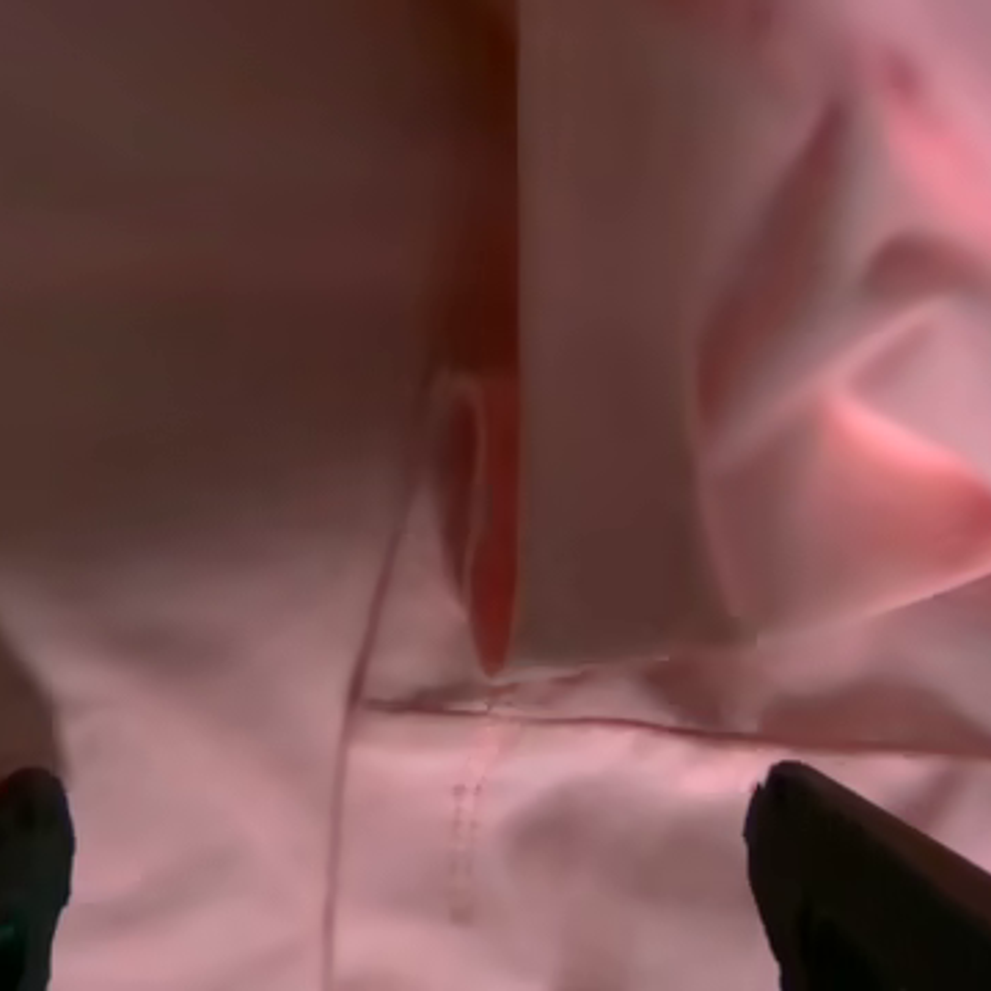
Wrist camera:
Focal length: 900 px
the pink cloth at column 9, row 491 side relative to gripper (left/right): left
jaw tips to the pink cloth forward along the approach axis: 9 mm
Fingers up or down in cam image for the pink cloth: up
